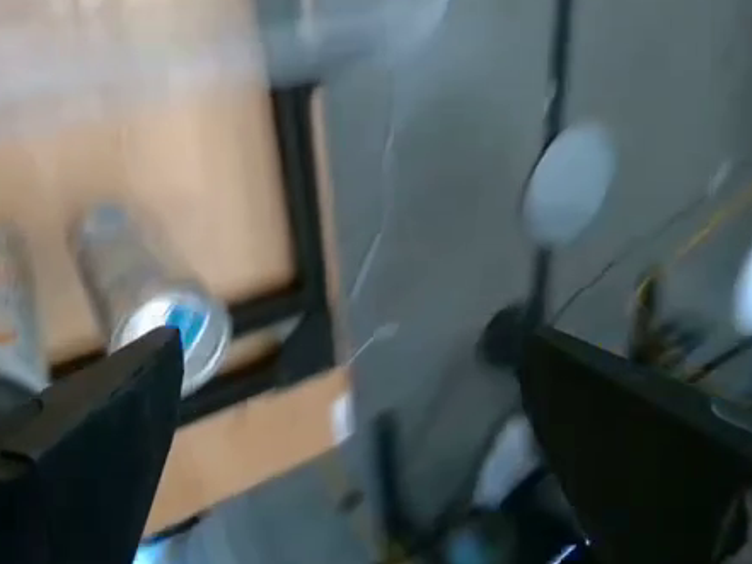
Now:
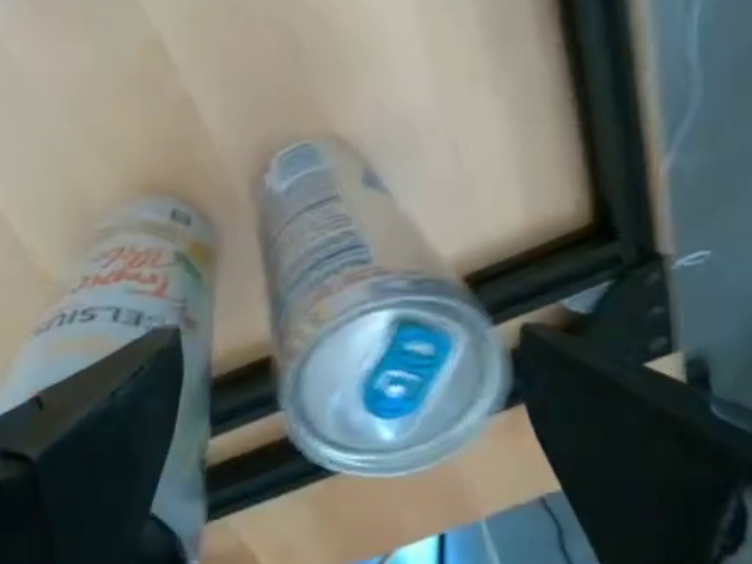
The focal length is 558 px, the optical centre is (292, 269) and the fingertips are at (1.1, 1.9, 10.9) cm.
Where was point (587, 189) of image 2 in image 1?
[292, 260]
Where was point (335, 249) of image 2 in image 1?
[140, 268]
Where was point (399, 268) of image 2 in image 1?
[181, 279]
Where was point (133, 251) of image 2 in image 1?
out of view
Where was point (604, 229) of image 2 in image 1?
[299, 285]
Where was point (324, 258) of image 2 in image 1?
[134, 273]
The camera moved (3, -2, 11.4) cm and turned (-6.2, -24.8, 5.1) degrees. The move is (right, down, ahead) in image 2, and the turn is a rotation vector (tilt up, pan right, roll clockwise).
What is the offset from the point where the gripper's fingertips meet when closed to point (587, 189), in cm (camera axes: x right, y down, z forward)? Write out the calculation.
Match in image 1: (292, 260)
Lens distortion: too large to triangulate
Estimated depth ~ 26.5 cm
Right of the camera = (x - centre x) * depth / focal length = (587 - 292) * 26.5 / 558 = 14.0 cm
Down from the camera = (y - centre y) * depth / focal length = (189 - 269) * 26.5 / 558 = -3.8 cm
From the fingertips = (right, down, depth) - fingertips = (14.0, -3.8, 26.5) - (1.1, 1.9, 10.9) = (12.9, -5.7, 15.6) cm
Between the fingers? no
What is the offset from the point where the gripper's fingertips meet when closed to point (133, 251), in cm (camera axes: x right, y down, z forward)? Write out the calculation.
Match in image 1: out of view, so can't triangulate
Estimated depth ~ 19.7 cm
Right of the camera = (x - centre x) * depth / focal length = (133 - 292) * 19.7 / 558 = -5.6 cm
Down from the camera = (y - centre y) * depth / focal length = (251 - 269) * 19.7 / 558 = -0.6 cm
From the fingertips = (right, down, depth) - fingertips = (-5.6, -0.6, 19.7) - (1.1, 1.9, 10.9) = (-6.7, -2.5, 8.8) cm
Between the fingers? no
